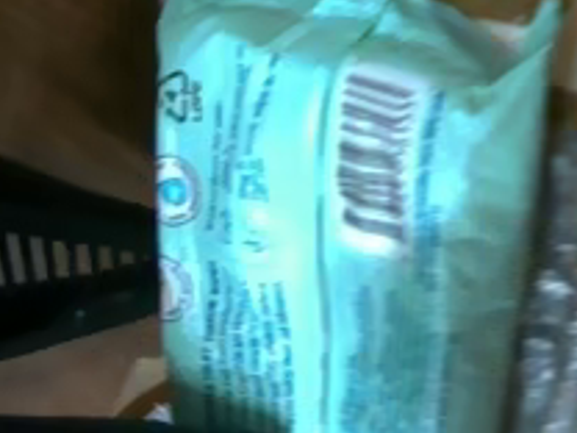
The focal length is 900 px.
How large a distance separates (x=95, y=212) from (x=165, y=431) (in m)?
0.058

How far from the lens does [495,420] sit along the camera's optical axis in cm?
13.2

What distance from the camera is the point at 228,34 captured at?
147 millimetres

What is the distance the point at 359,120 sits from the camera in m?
0.130

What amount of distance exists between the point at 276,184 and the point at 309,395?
0.035m

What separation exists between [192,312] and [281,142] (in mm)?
39

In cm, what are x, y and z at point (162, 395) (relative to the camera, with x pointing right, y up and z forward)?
(-2.4, -3.5, 18.3)

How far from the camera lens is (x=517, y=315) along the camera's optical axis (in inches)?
5.10

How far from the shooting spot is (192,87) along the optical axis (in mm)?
154

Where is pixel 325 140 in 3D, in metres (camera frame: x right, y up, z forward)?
(0.006, 0.011, 0.134)

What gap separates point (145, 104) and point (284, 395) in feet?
0.379

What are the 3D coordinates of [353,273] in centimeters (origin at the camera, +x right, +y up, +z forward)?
(1.0, -0.8, 13.6)

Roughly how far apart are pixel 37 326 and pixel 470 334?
4.60 inches

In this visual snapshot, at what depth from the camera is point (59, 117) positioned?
0.901ft

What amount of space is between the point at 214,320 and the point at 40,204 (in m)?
0.055

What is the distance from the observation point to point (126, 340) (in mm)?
280

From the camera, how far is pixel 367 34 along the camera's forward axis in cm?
13.5

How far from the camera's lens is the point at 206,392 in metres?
0.167

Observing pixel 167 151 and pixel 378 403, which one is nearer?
pixel 378 403

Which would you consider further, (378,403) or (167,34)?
(167,34)
